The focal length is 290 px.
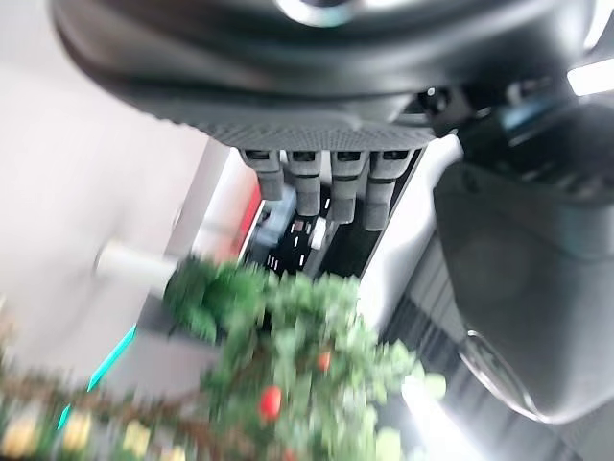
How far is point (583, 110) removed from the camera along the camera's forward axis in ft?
0.172

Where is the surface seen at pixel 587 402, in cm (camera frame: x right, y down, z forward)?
(7.1, 4.3, 7.7)

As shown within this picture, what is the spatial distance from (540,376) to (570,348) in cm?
1.5

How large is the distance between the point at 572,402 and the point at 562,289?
0.041m

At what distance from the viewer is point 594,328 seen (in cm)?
6.3

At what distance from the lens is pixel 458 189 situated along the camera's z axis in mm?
71

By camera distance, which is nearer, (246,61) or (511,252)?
(246,61)

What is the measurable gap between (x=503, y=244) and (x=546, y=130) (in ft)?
0.081

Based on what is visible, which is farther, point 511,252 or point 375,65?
point 511,252

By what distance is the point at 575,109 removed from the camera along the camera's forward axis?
5.2 cm

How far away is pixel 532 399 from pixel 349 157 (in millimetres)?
105

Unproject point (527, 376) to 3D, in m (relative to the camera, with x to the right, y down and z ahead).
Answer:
(0.057, 0.037, 0.081)

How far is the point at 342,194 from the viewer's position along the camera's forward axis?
16.2 centimetres

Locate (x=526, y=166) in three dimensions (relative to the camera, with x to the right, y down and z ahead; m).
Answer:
(0.038, -0.014, 0.055)

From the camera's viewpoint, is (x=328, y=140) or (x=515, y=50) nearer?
(x=515, y=50)

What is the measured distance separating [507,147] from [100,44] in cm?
7.2

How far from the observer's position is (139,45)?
41 millimetres

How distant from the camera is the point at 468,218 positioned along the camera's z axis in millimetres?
72

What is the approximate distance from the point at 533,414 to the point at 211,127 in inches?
4.69

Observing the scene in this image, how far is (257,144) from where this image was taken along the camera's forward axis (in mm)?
80

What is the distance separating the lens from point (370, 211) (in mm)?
165
